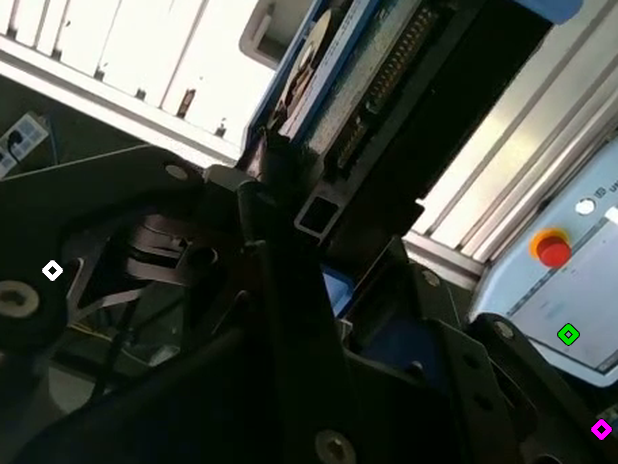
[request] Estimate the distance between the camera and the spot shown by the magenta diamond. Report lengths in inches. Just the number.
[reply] 4.0
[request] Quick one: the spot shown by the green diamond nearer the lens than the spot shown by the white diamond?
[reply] No
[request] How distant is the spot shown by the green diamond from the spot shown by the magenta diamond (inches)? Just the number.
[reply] 22.3
